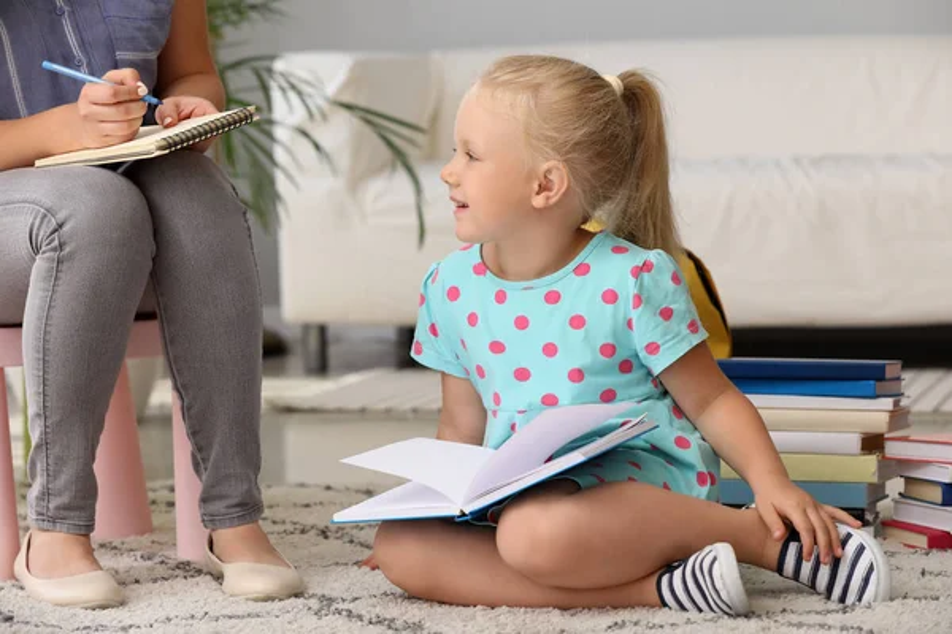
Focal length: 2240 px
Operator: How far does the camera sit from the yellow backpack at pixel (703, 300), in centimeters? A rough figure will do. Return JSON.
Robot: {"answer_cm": 274}
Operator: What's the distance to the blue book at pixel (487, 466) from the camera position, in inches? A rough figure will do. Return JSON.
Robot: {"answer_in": 82}
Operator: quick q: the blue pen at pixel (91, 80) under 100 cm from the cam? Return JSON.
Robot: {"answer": false}
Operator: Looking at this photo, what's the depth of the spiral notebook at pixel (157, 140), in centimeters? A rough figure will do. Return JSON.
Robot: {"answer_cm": 220}
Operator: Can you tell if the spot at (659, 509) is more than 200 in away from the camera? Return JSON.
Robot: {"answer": false}
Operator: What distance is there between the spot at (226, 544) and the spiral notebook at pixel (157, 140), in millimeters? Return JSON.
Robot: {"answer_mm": 430}
